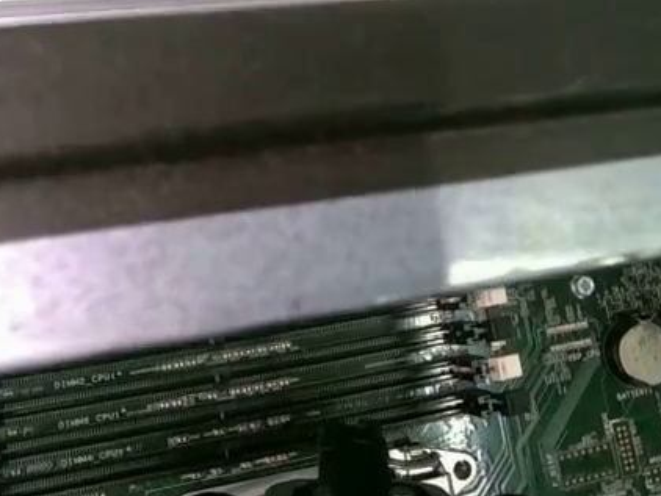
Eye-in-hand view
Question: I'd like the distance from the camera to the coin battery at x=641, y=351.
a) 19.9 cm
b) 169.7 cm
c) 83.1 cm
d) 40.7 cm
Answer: a

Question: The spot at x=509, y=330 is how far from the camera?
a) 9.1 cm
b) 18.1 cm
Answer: b

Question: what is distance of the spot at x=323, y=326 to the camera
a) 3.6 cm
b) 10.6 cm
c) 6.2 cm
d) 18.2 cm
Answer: d

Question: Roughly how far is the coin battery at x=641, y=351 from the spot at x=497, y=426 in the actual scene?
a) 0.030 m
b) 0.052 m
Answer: b

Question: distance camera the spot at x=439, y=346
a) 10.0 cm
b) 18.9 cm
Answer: b

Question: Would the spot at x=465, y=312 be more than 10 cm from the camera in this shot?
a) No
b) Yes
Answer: b

